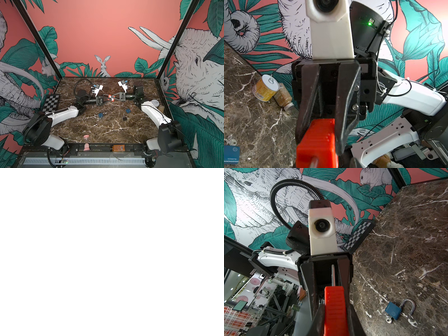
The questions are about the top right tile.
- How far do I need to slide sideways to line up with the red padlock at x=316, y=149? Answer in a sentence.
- It comes to 0.004 m to the left.
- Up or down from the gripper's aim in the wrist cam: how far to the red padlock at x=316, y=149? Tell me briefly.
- 0.031 m up.
